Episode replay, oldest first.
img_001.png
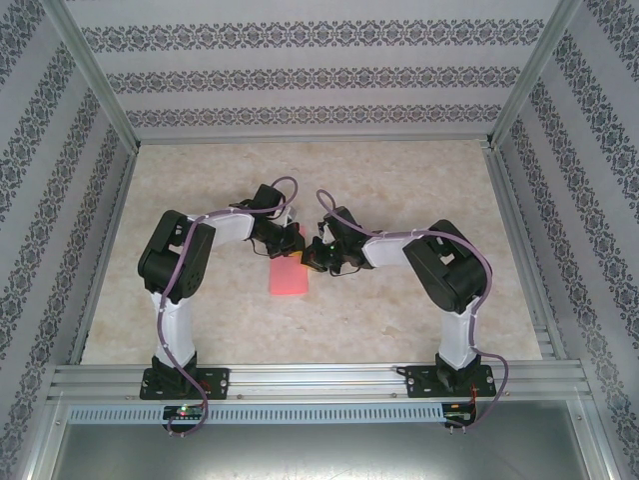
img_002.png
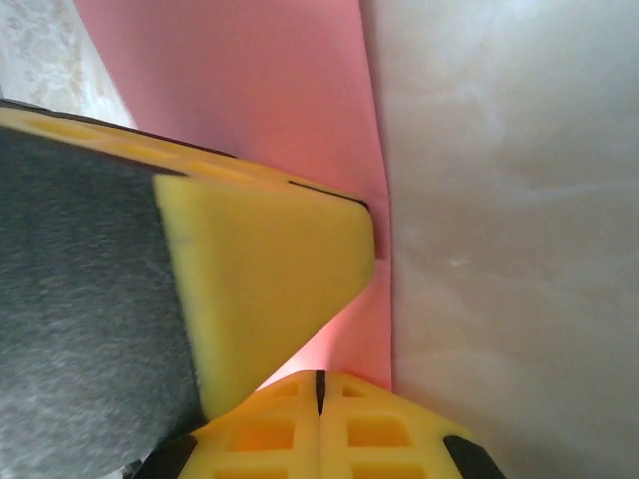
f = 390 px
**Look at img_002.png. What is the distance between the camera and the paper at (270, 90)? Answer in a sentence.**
It's about 92mm away.

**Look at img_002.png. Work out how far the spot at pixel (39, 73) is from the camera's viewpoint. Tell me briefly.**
Close to 272mm.

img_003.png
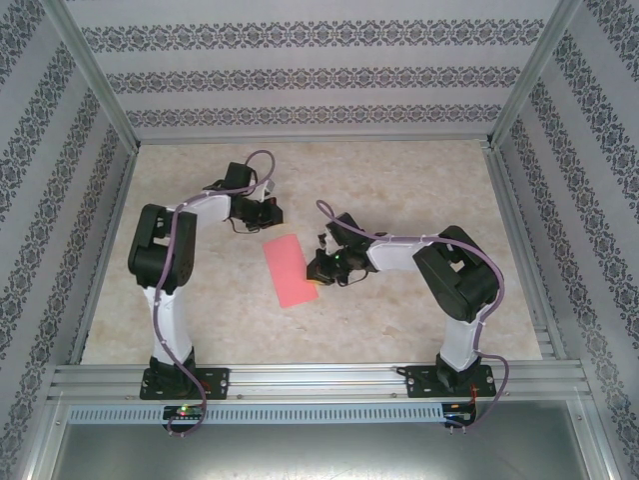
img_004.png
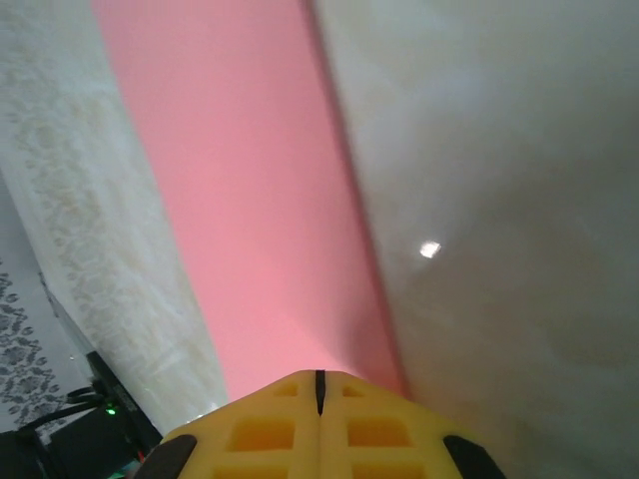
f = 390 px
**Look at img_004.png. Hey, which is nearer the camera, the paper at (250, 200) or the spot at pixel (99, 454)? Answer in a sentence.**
The paper at (250, 200) is the nearer one.

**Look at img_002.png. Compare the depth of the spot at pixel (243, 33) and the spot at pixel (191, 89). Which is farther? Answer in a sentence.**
The spot at pixel (191, 89) is the farther one.

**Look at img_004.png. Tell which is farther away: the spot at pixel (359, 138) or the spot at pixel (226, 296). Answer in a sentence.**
The spot at pixel (226, 296) is the farther one.

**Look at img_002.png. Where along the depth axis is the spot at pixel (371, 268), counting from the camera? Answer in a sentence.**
It's roughly 77mm from the lens.

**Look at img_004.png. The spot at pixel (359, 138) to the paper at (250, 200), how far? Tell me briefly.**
Best guess: 44mm.

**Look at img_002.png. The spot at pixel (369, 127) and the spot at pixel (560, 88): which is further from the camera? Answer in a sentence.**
The spot at pixel (369, 127), it's more distant.

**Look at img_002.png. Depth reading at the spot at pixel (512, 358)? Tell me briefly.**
Maybe 65mm.

